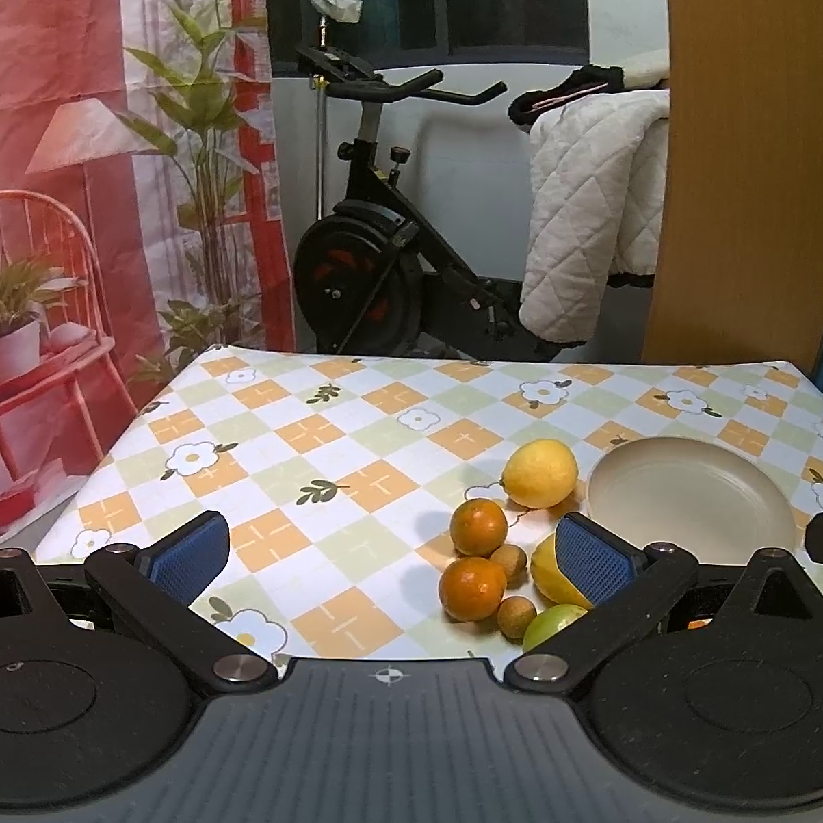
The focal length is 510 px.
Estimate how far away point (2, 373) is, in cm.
71.2
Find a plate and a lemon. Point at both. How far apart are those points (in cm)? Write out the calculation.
Plate: pixel (693, 494), depth ~ 39.5 cm
Lemon: pixel (540, 472), depth ~ 38.8 cm
Difference in the image plane ~ 15.5 cm
Depth difference = 39.5 - 38.8 = 0.7 cm
Straight-line distance = sqrt(difference in the image plane**2 + depth difference**2) = sqrt(15.5**2 + 0.7**2) = 15.5 cm
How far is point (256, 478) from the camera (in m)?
0.457
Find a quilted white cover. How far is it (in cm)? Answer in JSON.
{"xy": [598, 151], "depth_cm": 78.9}
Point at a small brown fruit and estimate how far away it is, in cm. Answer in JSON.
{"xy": [518, 611], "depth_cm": 29.6}
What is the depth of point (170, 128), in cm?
85.2
